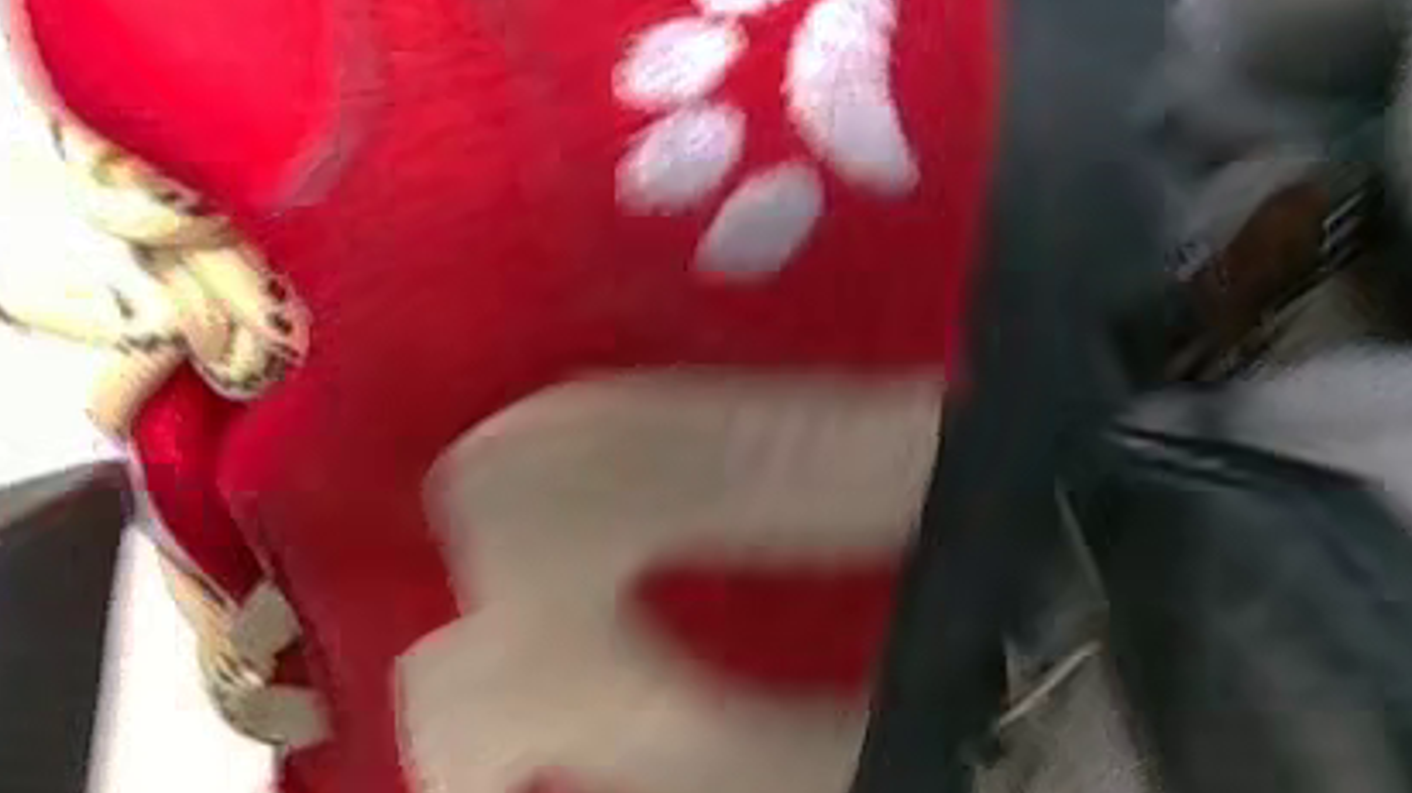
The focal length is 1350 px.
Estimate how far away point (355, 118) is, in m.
0.076
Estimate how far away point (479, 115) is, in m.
0.075
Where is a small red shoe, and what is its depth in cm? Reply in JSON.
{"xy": [554, 39], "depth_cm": 7.4}
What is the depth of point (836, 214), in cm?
7.5
